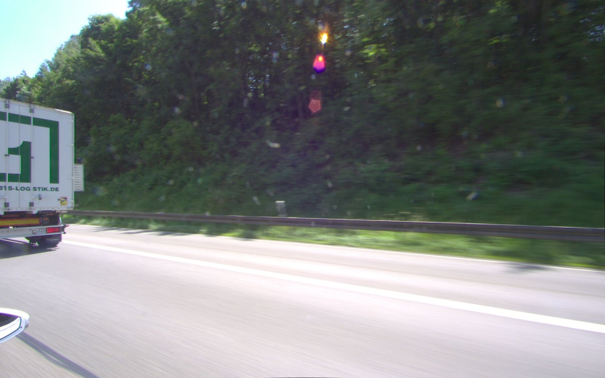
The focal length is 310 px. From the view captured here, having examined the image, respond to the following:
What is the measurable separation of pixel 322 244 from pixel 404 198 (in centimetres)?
478

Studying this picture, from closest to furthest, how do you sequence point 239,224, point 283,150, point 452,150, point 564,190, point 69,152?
point 69,152, point 564,190, point 239,224, point 452,150, point 283,150

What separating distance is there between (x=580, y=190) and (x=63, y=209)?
51.9 ft

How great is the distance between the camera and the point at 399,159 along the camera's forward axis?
16.6 m

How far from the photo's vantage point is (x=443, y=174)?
1322 cm

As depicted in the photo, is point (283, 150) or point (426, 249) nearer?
point (426, 249)

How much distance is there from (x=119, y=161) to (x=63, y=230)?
24.2m

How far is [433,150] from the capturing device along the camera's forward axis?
15.4 m

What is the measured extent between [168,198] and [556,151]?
69.6 ft

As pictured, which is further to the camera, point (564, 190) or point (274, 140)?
point (274, 140)

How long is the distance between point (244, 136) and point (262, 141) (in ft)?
13.6

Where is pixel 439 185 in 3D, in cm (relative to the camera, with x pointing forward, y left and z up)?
(1323, -583, 40)

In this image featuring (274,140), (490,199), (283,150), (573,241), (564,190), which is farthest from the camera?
(283,150)

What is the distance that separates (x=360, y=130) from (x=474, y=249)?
11731 millimetres

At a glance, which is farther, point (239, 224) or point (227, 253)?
point (239, 224)

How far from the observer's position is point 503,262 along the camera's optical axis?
7293 millimetres

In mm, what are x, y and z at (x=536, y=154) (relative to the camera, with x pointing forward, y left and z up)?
(11902, -8972, 1505)

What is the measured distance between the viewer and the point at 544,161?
11.6 meters

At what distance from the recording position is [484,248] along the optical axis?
8.05 m

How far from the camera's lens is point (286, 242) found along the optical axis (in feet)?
34.2

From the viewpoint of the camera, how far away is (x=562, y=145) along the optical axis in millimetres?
12660

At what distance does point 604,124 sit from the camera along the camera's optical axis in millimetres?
13517

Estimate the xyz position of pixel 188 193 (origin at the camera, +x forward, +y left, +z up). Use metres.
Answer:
(20.09, 7.41, 0.07)
